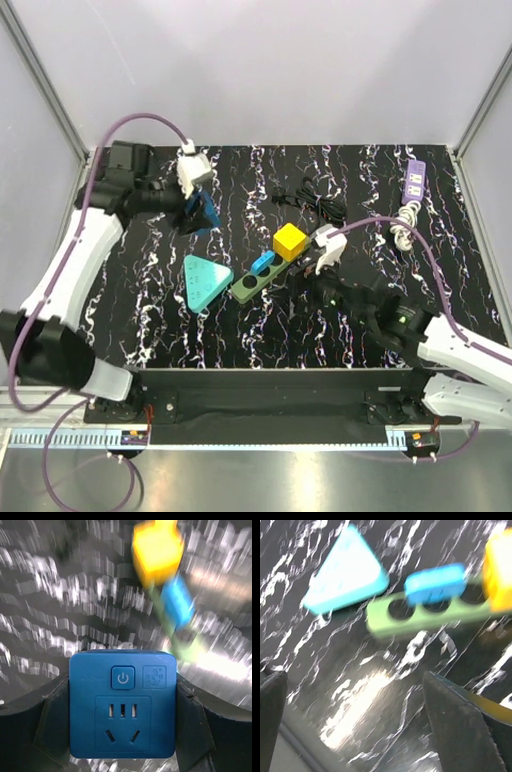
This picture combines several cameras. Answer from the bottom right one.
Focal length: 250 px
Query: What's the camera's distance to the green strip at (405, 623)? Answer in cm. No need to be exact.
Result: 33 cm
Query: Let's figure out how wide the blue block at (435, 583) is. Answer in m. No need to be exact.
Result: 0.07 m
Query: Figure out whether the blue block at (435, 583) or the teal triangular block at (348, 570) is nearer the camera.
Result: The blue block
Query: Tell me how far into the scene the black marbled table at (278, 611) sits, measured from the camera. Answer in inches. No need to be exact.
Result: 18 in
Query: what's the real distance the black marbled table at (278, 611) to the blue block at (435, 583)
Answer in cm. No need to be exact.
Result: 29 cm
